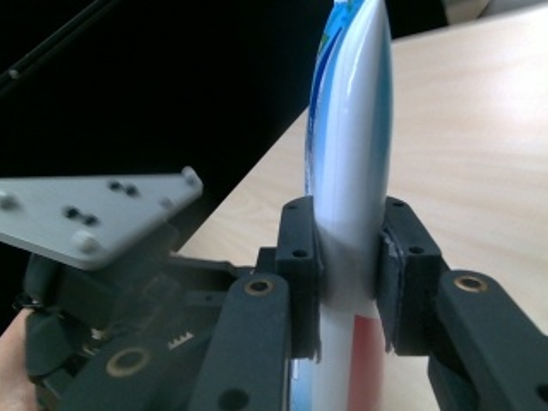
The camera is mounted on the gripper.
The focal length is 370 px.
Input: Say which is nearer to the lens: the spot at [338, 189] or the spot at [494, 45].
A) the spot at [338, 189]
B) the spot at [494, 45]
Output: A)
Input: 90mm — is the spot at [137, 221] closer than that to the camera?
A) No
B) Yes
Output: A)
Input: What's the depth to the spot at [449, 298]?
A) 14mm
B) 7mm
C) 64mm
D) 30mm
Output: C)
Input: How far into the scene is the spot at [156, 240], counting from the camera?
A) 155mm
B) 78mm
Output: A)
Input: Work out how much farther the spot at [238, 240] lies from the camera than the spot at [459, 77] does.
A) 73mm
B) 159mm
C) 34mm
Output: A)
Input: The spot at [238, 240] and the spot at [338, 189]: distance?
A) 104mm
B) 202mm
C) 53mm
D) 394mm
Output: D)
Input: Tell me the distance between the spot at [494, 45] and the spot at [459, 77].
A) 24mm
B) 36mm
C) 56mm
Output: C)
